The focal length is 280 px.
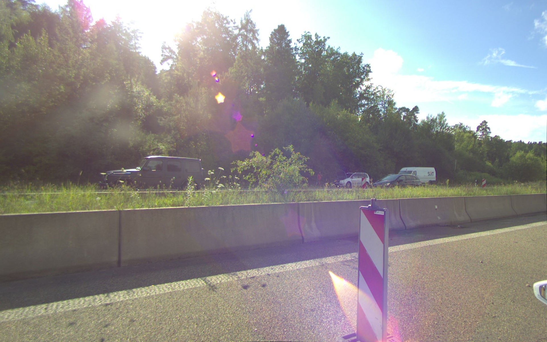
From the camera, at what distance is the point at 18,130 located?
66.3 ft

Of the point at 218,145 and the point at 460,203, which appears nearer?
the point at 460,203

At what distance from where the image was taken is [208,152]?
2776 centimetres

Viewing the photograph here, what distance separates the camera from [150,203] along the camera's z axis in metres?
5.17

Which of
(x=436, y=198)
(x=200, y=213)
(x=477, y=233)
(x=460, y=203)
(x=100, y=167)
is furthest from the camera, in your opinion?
(x=100, y=167)

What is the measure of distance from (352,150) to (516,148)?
56930mm

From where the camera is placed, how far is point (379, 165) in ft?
125

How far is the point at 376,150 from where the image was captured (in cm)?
4006

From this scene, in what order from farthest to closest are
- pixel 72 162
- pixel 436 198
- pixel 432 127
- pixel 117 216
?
1. pixel 432 127
2. pixel 72 162
3. pixel 436 198
4. pixel 117 216

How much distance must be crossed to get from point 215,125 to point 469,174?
49.2 m

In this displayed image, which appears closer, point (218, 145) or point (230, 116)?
point (218, 145)

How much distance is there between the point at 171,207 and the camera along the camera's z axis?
4.98 meters

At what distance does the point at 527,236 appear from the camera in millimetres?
7039

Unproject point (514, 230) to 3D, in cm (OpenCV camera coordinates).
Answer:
(667, 154, 783)

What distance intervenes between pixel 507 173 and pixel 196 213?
82856mm

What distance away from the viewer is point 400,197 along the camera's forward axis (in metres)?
8.18

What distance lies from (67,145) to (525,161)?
3268 inches

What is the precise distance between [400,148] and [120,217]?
137 feet

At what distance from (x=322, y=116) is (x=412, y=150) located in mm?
17351

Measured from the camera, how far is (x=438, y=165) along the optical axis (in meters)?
48.5

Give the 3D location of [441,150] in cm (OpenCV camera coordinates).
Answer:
(2934, -393, 4971)

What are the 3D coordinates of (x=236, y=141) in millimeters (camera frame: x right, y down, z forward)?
(-4172, -3250, 30124)

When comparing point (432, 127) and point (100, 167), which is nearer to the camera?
point (100, 167)
